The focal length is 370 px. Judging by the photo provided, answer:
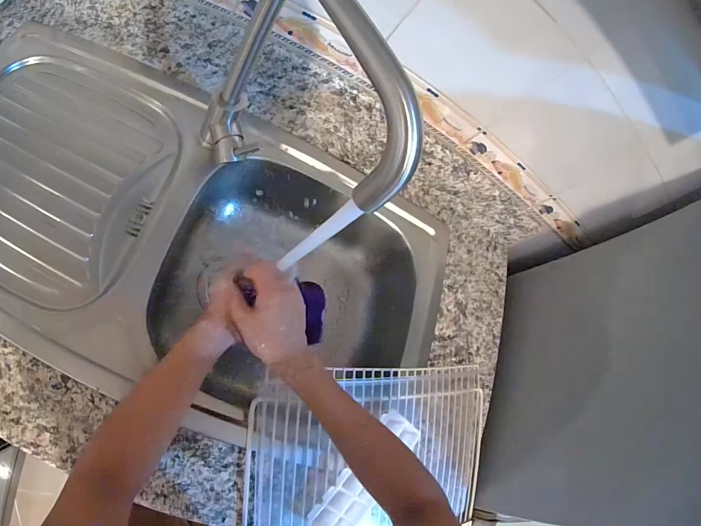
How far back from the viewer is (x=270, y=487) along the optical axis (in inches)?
15.05

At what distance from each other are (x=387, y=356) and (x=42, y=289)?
524 mm

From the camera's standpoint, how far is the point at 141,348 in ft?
1.178

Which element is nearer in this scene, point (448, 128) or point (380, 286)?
point (448, 128)

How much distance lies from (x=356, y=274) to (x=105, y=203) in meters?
0.420

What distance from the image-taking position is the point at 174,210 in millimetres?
428

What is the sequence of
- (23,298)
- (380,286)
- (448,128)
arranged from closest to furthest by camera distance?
(23,298), (448,128), (380,286)

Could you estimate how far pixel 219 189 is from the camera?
1.570 feet

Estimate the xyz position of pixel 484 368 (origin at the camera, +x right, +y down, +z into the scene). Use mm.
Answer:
(251, 192, 624)

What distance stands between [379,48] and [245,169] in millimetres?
342

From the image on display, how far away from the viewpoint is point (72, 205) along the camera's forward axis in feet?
1.178

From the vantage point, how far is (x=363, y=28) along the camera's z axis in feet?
0.660

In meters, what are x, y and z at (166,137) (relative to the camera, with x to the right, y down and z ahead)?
(-0.252, -0.176, 0.445)

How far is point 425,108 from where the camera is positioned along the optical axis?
50.7 centimetres

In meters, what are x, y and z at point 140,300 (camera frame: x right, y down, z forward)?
(-0.241, 0.046, 0.375)

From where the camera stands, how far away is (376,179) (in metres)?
0.237

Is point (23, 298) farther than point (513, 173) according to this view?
No

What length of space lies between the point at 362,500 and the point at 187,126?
57.2 cm

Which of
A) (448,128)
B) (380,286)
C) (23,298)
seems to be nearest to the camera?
(23,298)

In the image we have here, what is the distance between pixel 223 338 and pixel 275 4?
350 mm

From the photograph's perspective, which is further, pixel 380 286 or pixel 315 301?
pixel 380 286

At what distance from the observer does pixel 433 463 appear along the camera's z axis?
50.6cm

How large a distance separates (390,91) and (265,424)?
37.4cm
